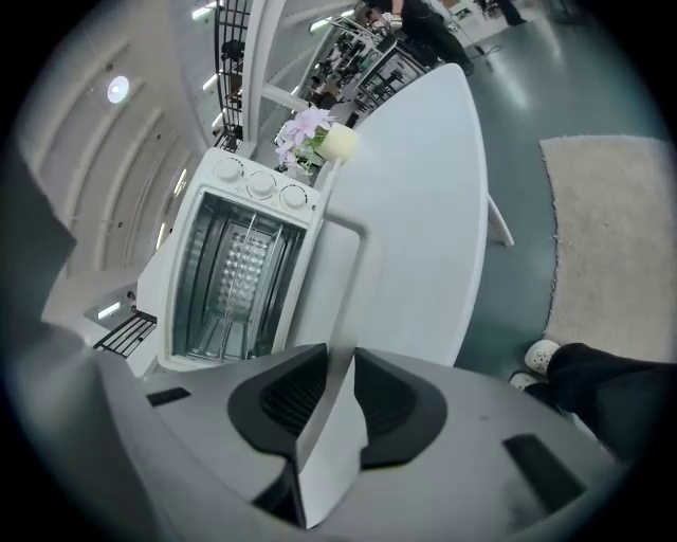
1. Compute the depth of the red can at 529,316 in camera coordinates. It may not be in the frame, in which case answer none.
none
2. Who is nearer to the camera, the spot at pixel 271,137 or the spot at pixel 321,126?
The spot at pixel 321,126.
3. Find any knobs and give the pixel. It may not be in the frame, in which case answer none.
260,186
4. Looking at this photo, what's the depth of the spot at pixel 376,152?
10.5 inches.
